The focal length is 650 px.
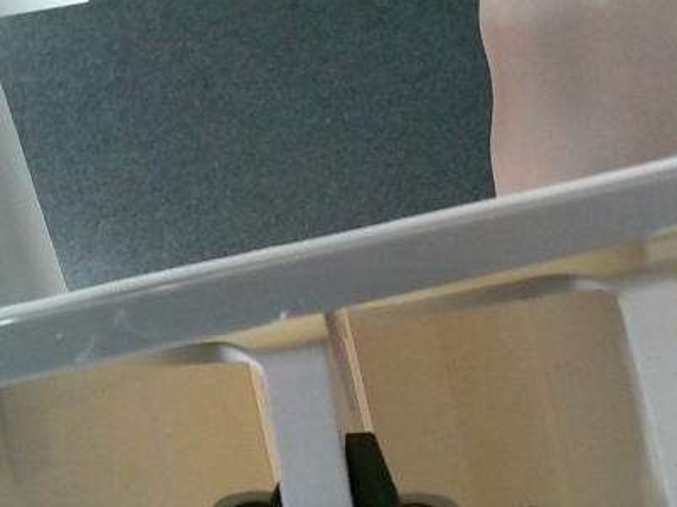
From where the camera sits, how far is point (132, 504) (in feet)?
0.546

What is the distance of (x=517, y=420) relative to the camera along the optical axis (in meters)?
0.176

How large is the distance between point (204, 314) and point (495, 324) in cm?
9.5

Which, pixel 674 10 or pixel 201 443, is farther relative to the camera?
pixel 674 10

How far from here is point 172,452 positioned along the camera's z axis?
18.0cm

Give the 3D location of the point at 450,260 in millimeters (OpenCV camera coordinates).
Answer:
(19, 1, 109)

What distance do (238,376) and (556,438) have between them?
0.094 meters

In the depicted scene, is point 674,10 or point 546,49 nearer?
point 674,10

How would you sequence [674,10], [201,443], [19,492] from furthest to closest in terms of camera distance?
[674,10] → [201,443] → [19,492]

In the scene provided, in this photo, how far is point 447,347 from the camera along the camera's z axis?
0.196 metres

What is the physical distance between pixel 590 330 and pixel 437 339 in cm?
6.8

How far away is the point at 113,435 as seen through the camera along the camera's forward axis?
0.164 metres

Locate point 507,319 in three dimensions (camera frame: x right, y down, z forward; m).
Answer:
(0.046, 0.018, 0.173)

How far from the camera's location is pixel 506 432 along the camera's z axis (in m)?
0.182

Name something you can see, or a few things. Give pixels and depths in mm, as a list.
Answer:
- thin white upright handle bar (310, 474): 115 mm

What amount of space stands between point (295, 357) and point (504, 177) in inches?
16.75

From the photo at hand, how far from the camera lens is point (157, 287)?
0.357 ft

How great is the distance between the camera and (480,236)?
0.110 meters
